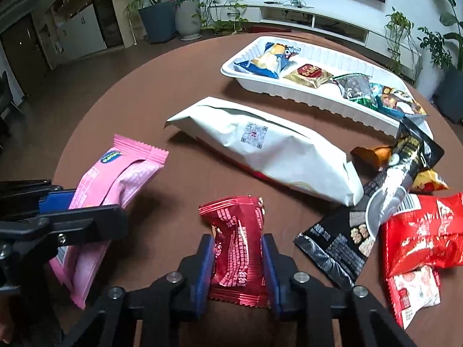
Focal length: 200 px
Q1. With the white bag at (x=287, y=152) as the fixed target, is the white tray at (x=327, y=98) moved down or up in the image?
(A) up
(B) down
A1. (B) down

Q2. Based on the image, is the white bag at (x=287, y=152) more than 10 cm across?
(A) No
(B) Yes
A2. (A) No

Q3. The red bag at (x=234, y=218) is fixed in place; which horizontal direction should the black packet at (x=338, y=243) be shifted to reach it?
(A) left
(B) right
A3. (A) left

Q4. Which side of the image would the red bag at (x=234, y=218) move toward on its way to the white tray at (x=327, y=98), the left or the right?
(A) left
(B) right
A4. (B) right

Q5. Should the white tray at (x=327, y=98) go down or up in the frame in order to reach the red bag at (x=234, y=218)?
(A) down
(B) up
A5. (A) down

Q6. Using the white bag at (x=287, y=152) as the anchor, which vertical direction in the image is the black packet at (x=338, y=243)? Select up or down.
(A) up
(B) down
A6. (B) down

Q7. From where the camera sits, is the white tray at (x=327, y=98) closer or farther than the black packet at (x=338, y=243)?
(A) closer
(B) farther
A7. (B) farther

